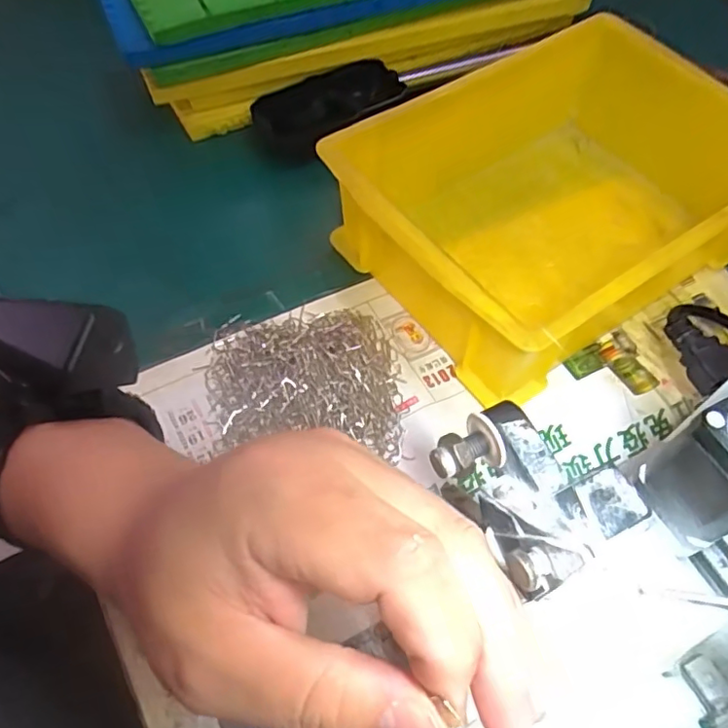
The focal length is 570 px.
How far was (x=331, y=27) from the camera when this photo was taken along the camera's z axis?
45.0 centimetres

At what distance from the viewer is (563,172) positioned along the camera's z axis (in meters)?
0.450

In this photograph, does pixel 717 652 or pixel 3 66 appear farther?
pixel 3 66

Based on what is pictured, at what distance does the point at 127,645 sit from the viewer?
0.253m

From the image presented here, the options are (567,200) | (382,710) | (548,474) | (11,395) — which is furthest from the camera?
(567,200)

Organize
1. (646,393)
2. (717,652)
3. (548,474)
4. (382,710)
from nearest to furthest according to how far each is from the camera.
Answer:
(382,710) → (548,474) → (717,652) → (646,393)

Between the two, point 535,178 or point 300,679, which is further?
point 535,178

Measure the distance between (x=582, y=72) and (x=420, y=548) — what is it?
418 mm

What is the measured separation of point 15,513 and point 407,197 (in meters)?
0.298

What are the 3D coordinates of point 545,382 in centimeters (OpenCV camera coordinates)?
(10.5, 1.4, 33.3)

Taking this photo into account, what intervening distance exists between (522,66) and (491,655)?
0.373 meters

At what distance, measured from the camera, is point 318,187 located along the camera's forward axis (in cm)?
42.8

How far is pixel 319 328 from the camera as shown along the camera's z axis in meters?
0.359

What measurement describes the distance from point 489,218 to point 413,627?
1.130ft

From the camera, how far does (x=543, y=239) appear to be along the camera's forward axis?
39.9 cm

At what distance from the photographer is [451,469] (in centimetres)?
17.7

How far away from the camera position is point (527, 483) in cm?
17.1

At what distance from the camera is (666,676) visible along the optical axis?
0.232m

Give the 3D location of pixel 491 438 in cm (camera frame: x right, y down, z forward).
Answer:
(4.1, 2.5, 18.1)

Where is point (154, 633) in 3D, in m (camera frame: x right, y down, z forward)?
(-0.053, 0.069, 0.137)

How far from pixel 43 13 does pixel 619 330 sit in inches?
21.22

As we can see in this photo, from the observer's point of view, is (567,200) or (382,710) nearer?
(382,710)

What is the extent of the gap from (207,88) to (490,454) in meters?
0.369
